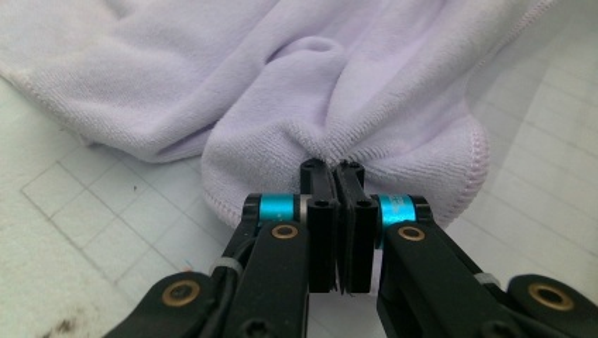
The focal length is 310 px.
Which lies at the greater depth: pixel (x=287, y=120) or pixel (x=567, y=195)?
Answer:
pixel (x=567, y=195)
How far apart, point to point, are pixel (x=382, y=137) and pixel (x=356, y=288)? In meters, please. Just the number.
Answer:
0.059
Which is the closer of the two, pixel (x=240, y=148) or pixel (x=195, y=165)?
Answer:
pixel (x=240, y=148)
